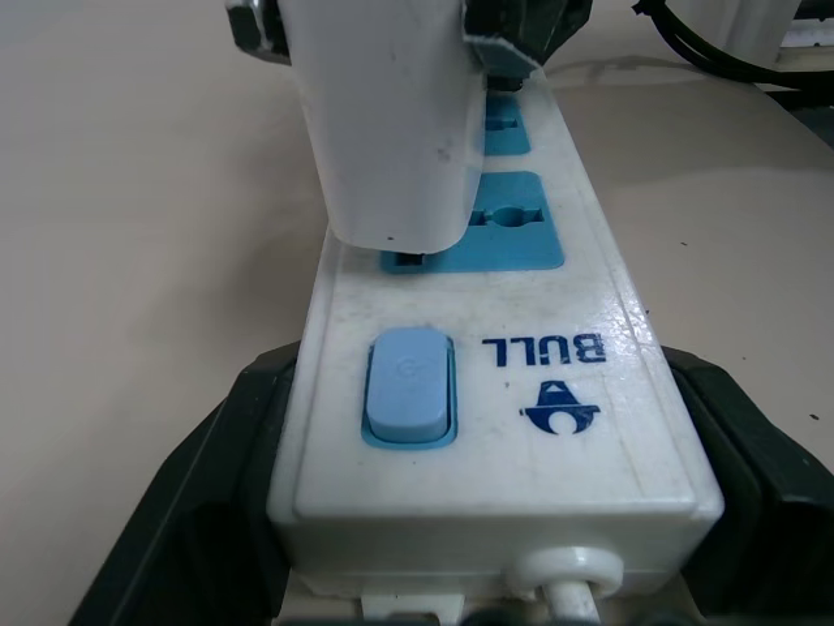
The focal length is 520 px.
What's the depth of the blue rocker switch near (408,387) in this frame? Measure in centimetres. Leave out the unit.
6.6
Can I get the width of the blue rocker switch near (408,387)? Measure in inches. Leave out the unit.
0.4
